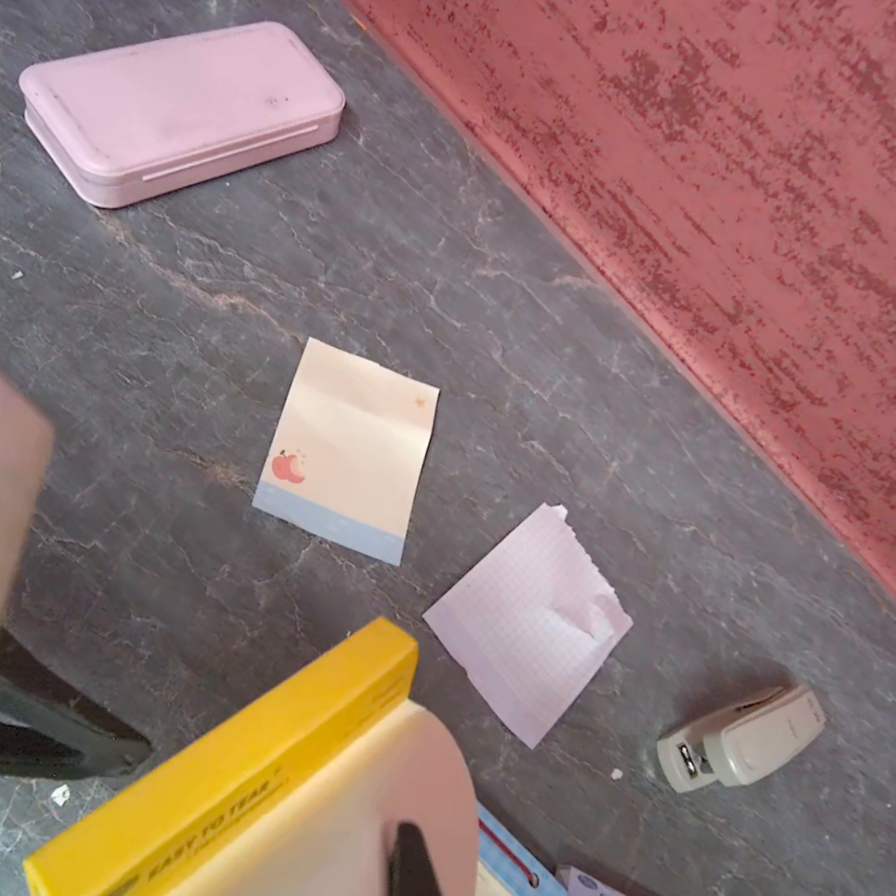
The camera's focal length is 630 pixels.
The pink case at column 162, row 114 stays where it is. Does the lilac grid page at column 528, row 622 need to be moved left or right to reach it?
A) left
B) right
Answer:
A
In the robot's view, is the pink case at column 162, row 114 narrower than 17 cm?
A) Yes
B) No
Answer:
A
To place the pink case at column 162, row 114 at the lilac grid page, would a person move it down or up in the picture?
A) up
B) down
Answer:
B
